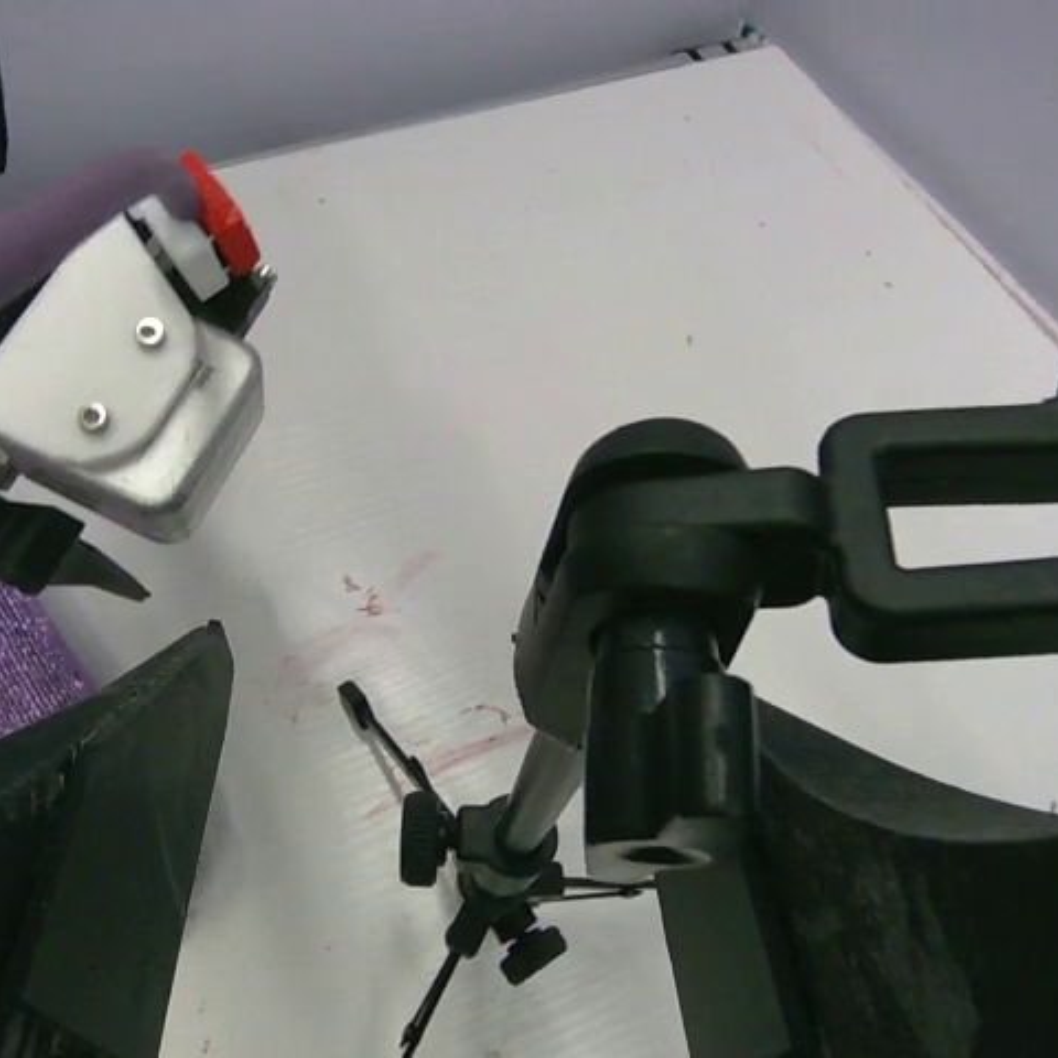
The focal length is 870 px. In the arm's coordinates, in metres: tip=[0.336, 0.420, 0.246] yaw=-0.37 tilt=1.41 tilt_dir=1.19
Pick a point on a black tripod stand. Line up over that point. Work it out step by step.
Black tripod stand: at (671, 541)
Where the gripper would land: (415, 817)
Gap right in the image: about 0.024 m
Gap up in the image: about -0.017 m, ignoring height (the point only appears above the landing spot because of the viewpoint)
Image right, in the arm's axes = (cos(yaw), sin(yaw)) = (cos(-0.37), sin(-0.37)) = (0.932, -0.362)
Image up, in the arm's axes = (-sin(yaw), cos(yaw)) = (0.362, 0.932)
Move = gap right * image right + gap up * image up = 0.024 * (0.932, -0.362) + (-0.017) * (0.362, 0.932) = (0.016, -0.025) m
New position = tip + move = (0.336, 0.420) + (0.016, -0.025) = (0.352, 0.395) m
Length of the move = sqrt(0.016^2 + (-0.025)^2) = 0.030 m
Lined up before moving (within 0.02 m)? 0.030 >= 0.02, so no
